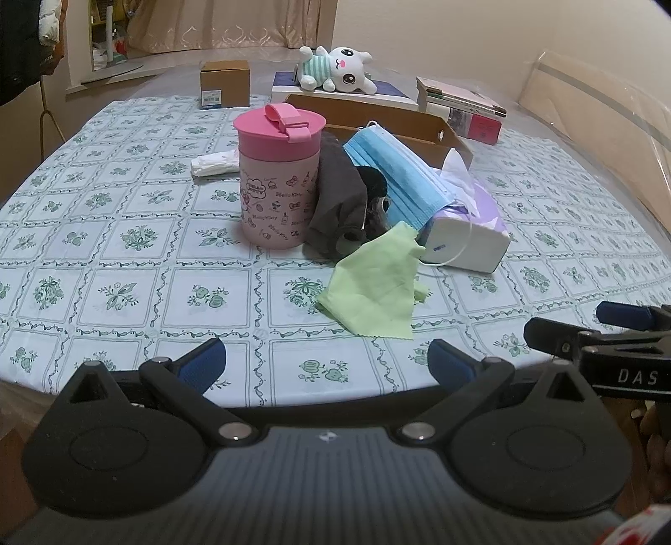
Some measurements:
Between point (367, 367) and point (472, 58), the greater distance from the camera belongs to point (472, 58).
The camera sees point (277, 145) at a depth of 26.4 cm.
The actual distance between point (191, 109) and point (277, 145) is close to 55.8 cm.
